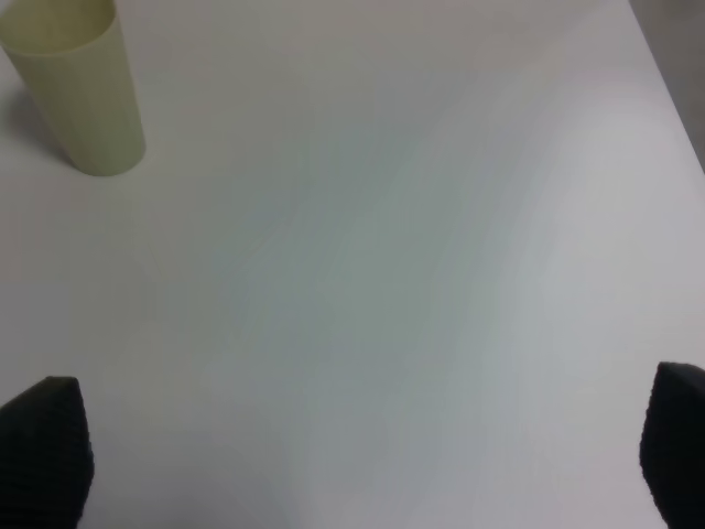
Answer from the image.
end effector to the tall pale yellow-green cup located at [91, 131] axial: 0.336 m.
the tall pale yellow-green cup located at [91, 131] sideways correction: Left 0.160 m.
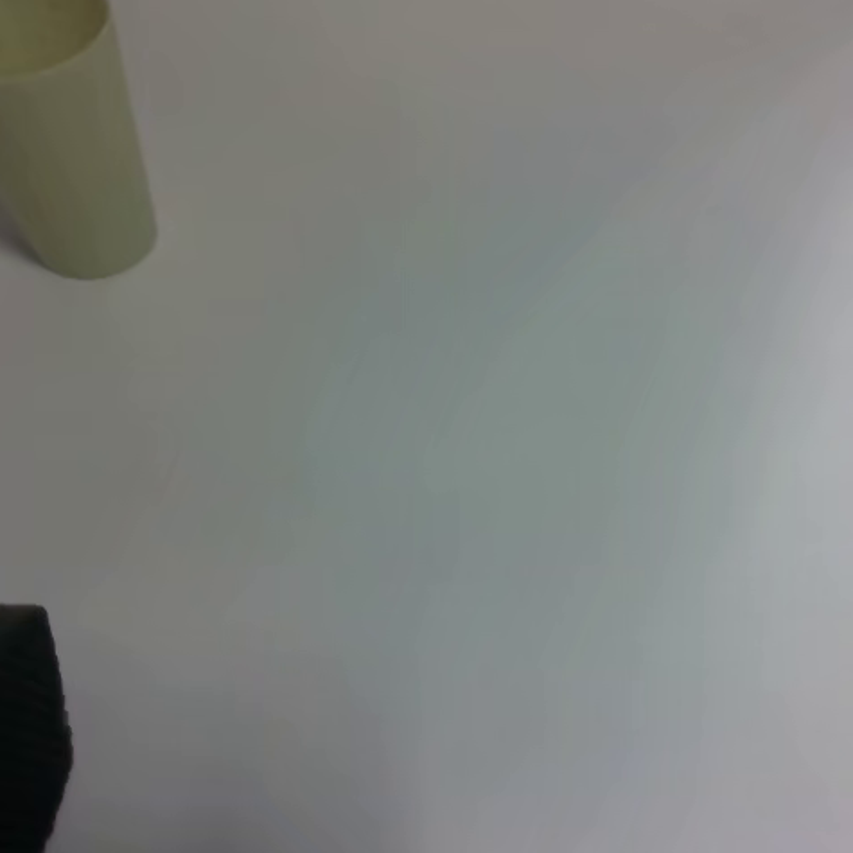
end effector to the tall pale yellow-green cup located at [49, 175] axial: 0.322 m.
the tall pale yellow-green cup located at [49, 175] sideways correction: Left 0.160 m.
